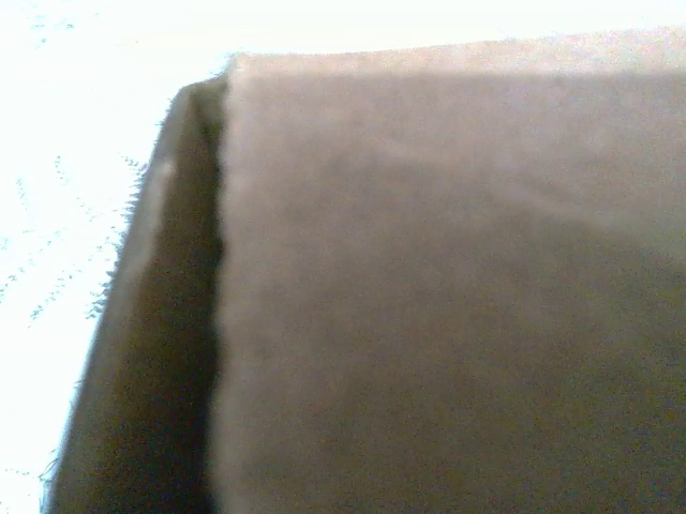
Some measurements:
the point at column 17, row 433 distance from viewpoint (cm): 14.2
proximity winner the point at column 44, row 23 vs the point at column 59, row 396: point at column 59, row 396
distance from camera to the point at column 42, row 360 (cm): 15.6
lens-to-point at column 390, row 17 distance (cm): 29.4
closer to viewer the point at column 107, row 167 vs the point at column 75, row 334: point at column 75, row 334
